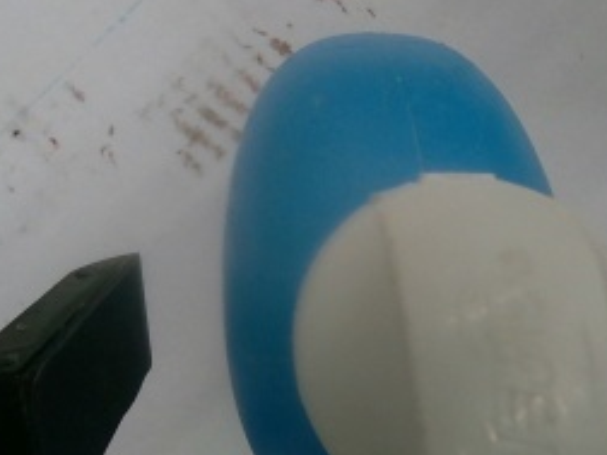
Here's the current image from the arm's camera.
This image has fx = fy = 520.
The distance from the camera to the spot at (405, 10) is 24.4 centimeters.
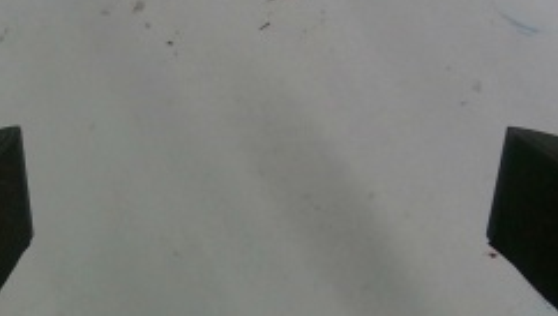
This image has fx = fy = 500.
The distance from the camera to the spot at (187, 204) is 20.4 centimeters.
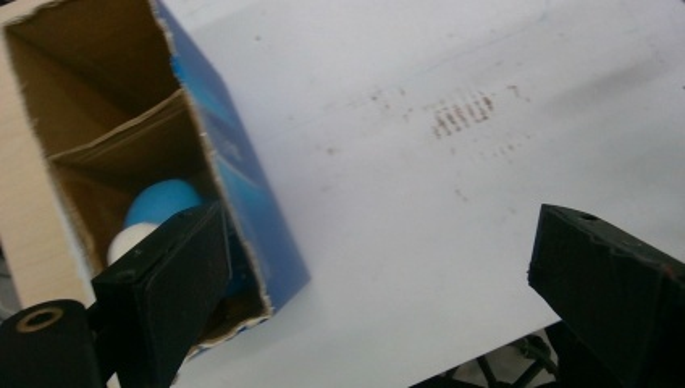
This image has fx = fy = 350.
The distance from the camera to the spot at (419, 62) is 38.9 centimeters.
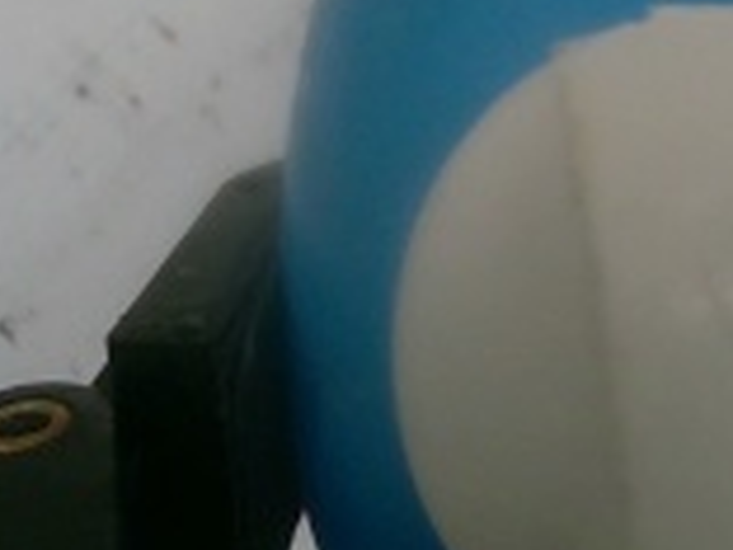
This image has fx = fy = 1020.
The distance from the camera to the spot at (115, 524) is 6.6 centimeters.
